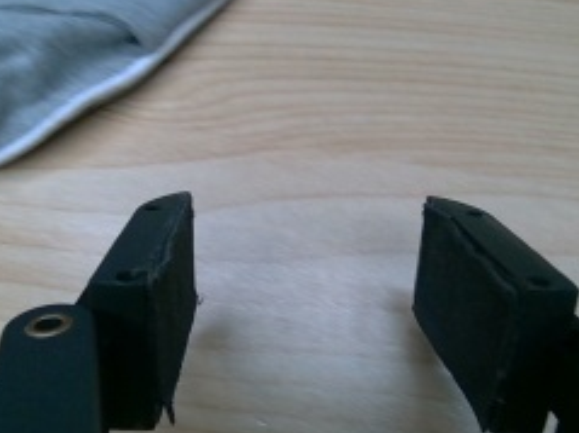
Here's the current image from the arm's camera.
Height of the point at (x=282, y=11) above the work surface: 0 millimeters.
